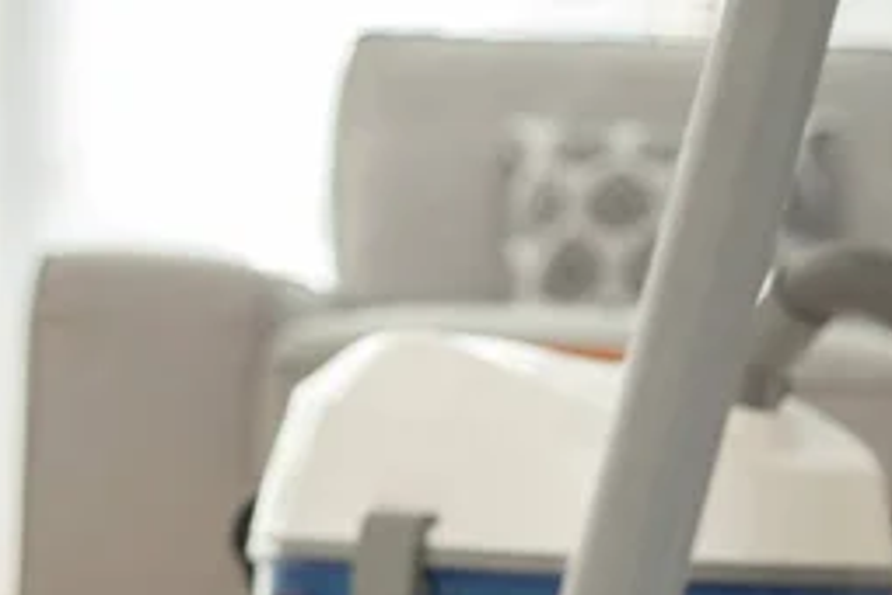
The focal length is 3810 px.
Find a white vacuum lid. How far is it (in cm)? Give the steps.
Position in the image: (550, 463)
Edge pixels: (285, 435), (886, 505)
Apparent span = √((886 - 285)² + (505 - 435)²) = 605 px
Actual span ≈ 33.6 cm
Depth = focal length × actual span / apparent span = 3810 × 33.6 / 605 = 211.6 cm
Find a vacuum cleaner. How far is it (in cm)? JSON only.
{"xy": [477, 586], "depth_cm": 210.5}
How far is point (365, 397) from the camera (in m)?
2.13
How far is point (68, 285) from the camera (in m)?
3.05
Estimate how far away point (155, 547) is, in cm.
303.3
